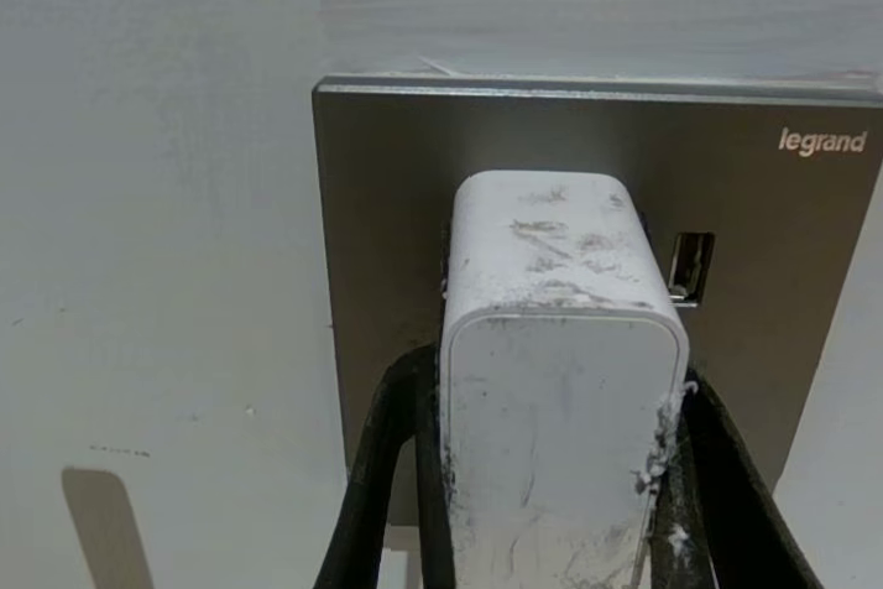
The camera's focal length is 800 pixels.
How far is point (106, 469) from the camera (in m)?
0.178
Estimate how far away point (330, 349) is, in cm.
15.7
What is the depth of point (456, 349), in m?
0.097
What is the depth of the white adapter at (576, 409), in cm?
10.0
